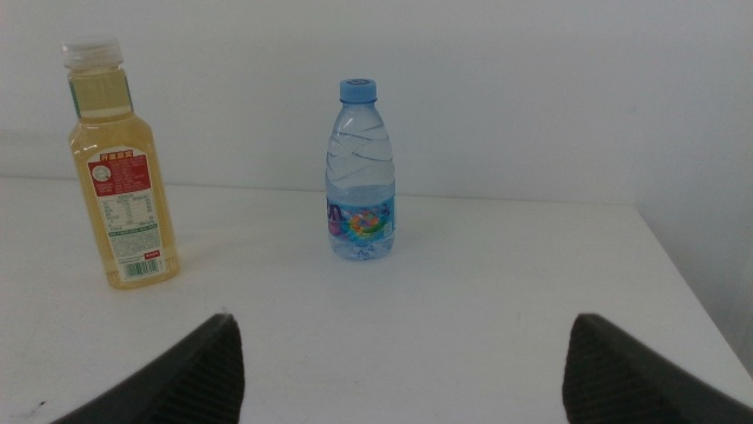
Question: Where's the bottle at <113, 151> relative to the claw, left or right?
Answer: Left.

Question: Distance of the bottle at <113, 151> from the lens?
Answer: About 16.1 inches.

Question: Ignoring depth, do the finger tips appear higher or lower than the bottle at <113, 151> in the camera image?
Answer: Lower.

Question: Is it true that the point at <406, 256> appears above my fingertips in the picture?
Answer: Yes.

